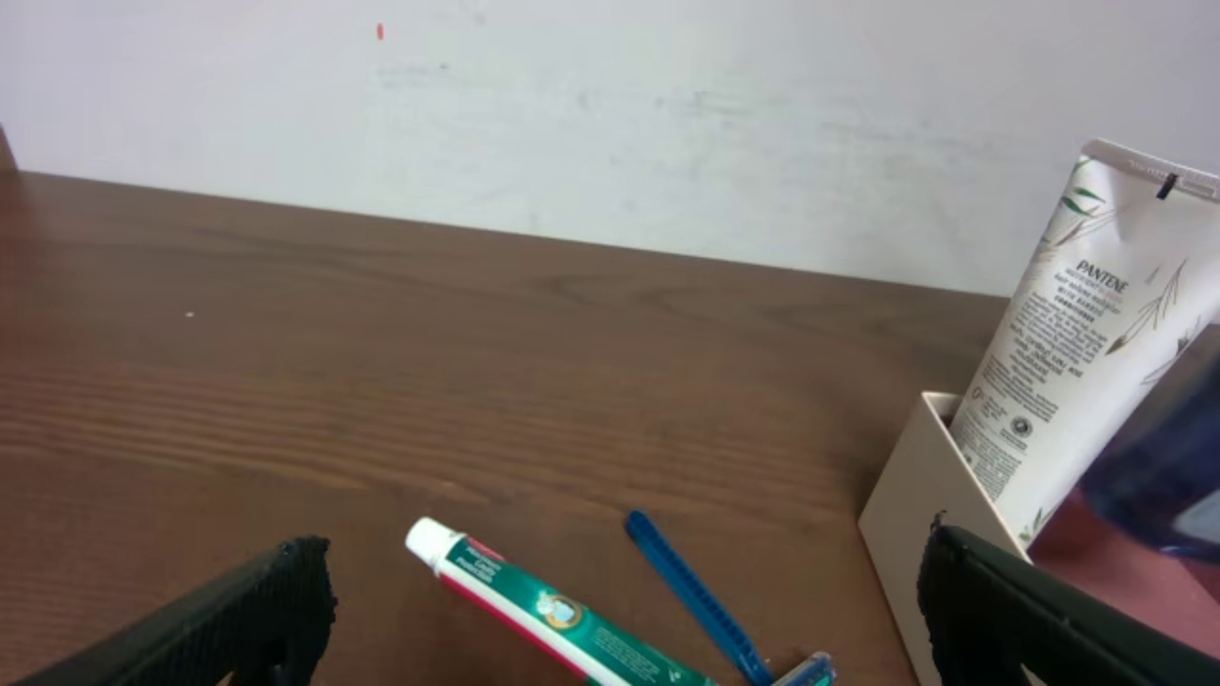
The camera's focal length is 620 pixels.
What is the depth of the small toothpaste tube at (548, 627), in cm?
23.7
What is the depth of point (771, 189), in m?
0.58
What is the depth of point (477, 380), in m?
0.41
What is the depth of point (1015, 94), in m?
0.53
